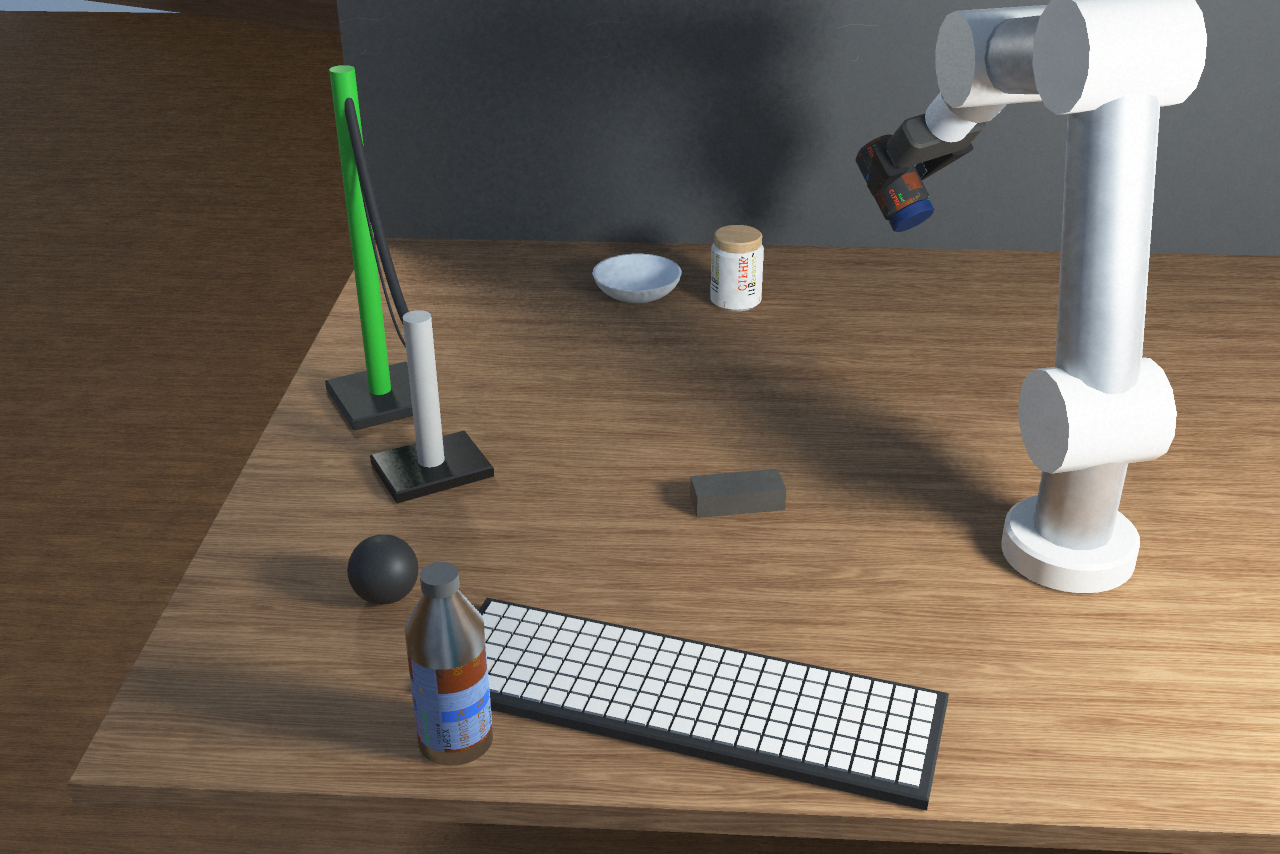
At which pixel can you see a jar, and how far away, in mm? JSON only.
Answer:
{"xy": [737, 268], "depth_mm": 1796}

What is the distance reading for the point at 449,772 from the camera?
1.12m

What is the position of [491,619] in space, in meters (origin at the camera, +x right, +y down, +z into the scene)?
(-0.137, 0.178, 1.263)

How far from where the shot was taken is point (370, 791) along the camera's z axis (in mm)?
1105

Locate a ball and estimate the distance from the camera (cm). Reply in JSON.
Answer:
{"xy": [382, 569], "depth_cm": 126.8}

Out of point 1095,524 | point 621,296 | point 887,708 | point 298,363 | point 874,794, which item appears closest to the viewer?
point 874,794

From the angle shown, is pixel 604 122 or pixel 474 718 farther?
pixel 604 122

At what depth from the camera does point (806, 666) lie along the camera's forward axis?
47.65 inches

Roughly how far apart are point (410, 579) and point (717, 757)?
0.35 m

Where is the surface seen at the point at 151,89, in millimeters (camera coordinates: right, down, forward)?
(-1754, -1212, 4910)

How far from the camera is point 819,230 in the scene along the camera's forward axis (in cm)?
200.3

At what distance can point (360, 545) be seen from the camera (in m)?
1.29

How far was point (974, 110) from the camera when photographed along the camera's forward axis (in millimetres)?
1470

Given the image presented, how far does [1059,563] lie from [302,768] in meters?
0.72

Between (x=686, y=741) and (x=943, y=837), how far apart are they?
0.716 ft

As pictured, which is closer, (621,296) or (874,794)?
(874,794)

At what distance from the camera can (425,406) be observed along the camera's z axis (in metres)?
1.45

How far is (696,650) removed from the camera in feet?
4.02

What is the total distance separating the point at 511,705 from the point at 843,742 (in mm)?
282
